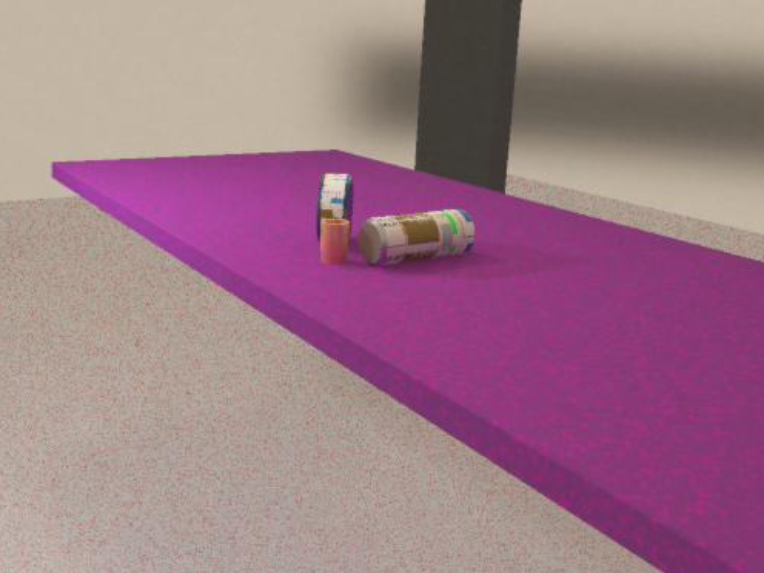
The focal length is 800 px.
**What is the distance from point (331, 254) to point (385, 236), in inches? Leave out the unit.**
2.6

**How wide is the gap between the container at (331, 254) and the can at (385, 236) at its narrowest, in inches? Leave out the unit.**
0.4

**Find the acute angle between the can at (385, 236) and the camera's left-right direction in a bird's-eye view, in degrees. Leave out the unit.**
35

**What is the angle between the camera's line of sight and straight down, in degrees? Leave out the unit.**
72

